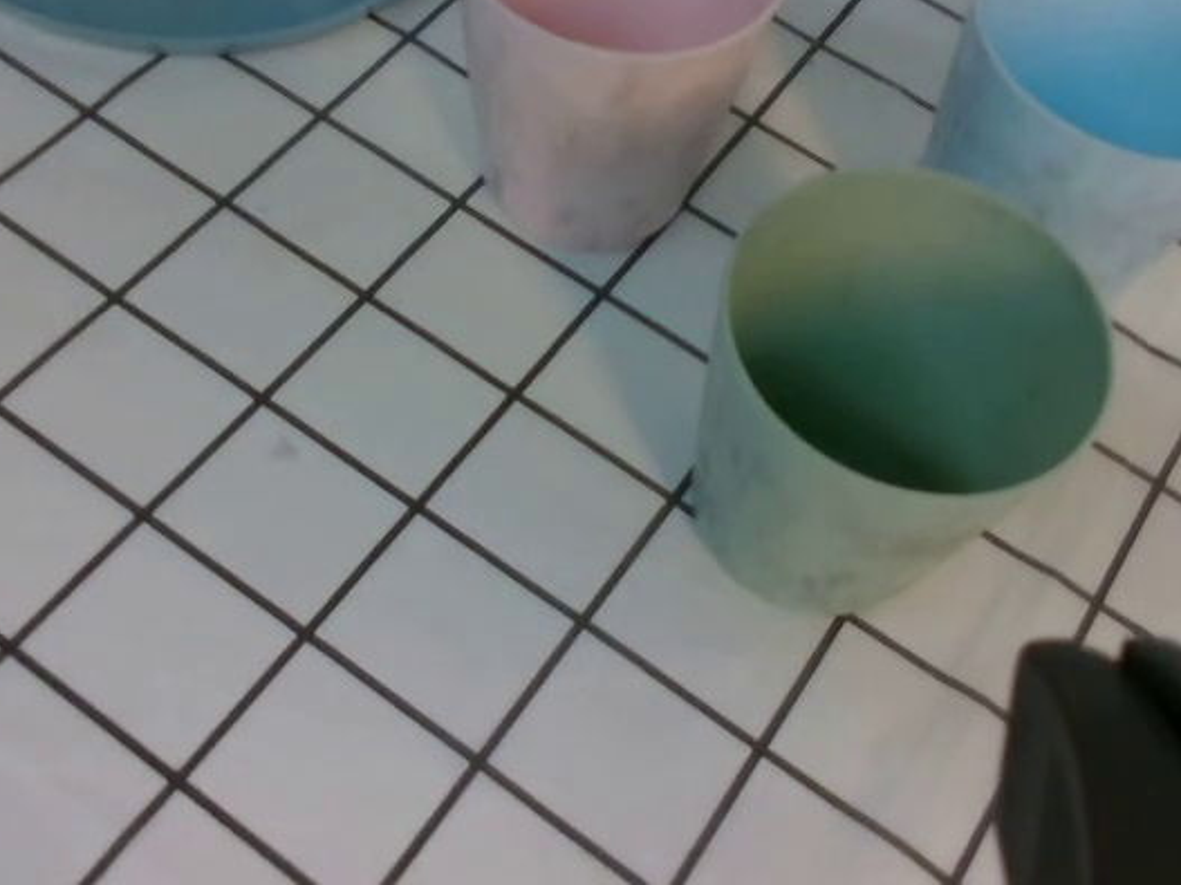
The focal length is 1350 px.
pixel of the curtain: Not in this picture.
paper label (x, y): No paper label in this image.
